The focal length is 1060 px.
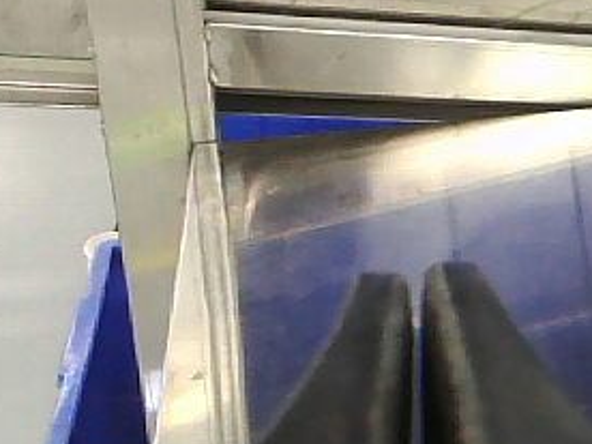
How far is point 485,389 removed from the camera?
0.092 m

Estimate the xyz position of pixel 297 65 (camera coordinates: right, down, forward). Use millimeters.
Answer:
(0, -95, 641)

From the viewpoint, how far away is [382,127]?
2.159ft

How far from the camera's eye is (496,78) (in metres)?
0.657

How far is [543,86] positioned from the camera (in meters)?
0.660

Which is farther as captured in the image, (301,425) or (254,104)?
(254,104)

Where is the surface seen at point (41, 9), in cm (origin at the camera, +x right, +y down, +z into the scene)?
(-15.3, -12.8, 64.8)

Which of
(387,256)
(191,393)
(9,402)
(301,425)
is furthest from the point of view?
(9,402)

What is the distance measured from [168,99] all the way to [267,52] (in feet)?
0.211

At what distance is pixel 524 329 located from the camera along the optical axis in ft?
1.454

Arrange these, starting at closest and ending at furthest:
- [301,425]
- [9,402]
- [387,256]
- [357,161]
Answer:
[301,425], [387,256], [357,161], [9,402]

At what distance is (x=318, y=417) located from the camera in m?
0.088

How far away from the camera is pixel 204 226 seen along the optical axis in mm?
543

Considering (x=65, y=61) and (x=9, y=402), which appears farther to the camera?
(x=9, y=402)

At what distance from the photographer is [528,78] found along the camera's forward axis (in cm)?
65.8

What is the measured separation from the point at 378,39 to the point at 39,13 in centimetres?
20.5

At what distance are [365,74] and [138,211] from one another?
15.9cm

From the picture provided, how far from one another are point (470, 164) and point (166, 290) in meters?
0.208

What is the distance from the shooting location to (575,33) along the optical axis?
681 millimetres

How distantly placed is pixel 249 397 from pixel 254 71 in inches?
10.67

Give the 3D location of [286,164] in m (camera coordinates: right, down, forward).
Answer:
(-0.006, -0.033, 0.605)

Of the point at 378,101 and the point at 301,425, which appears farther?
the point at 378,101

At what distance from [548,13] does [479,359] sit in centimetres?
61.2
